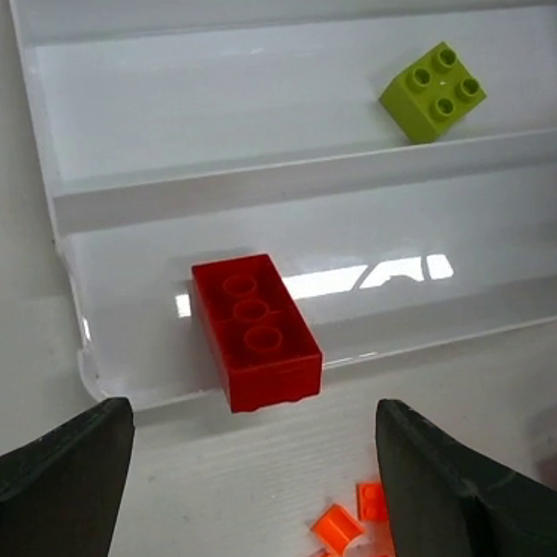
Q1. How far is the small lime green brick at (433, 93) from where the picture was taken?
A: 0.251 m B: 0.132 m
A1. A

Q2. Any idea how wide the small lime green brick at (433, 93) is?
A: 0.036 m B: 0.022 m
A2. A

